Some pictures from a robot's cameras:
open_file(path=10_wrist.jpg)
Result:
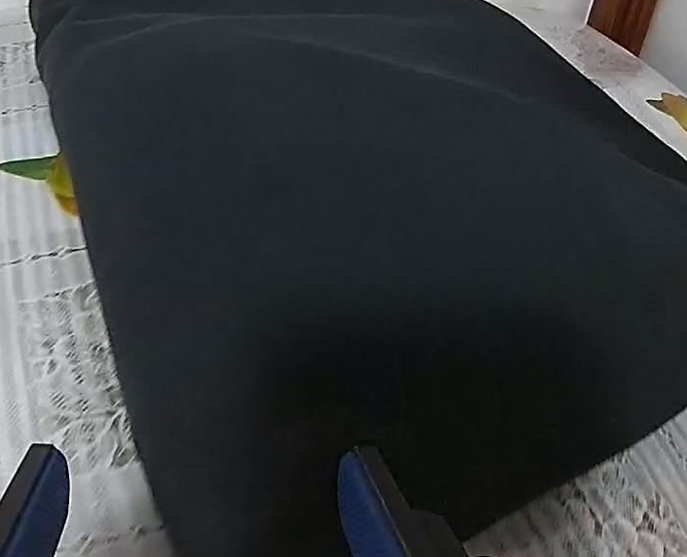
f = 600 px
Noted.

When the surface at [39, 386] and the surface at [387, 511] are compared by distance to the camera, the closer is the surface at [387, 511].
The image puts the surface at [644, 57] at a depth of 64 centimetres.
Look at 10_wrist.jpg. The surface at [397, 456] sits 14 centimetres from the camera.
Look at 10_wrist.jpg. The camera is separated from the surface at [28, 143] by 27 centimetres.
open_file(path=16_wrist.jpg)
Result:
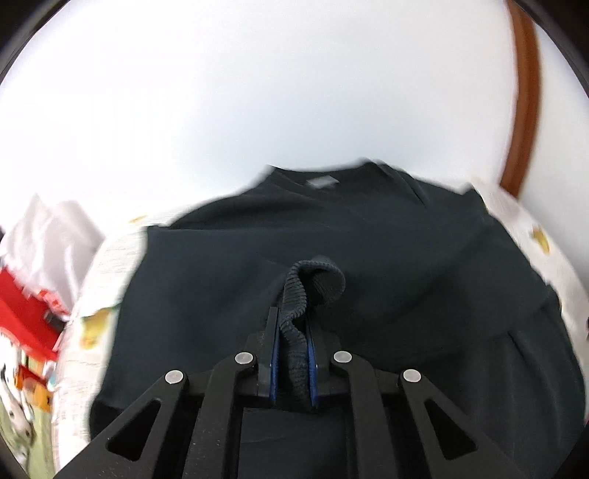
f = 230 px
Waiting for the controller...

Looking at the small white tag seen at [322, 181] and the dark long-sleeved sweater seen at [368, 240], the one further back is the small white tag.
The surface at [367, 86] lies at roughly 26 centimetres from the camera.
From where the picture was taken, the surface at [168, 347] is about 17 centimetres away.
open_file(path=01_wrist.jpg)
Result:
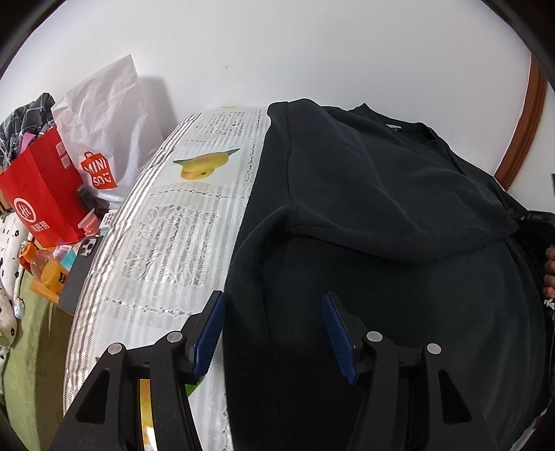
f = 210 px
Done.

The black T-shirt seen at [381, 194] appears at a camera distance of 18 centimetres.
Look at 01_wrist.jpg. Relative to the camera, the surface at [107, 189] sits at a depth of 36 centimetres.
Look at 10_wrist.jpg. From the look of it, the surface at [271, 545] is 13 centimetres from the camera.
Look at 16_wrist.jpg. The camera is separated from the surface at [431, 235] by 24 centimetres.
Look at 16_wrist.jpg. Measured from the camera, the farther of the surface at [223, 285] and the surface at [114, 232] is the surface at [114, 232].
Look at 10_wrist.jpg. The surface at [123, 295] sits 17 centimetres from the camera.
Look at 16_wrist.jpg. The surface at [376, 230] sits 26 centimetres from the camera.
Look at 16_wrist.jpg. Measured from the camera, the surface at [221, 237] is 26 centimetres away.
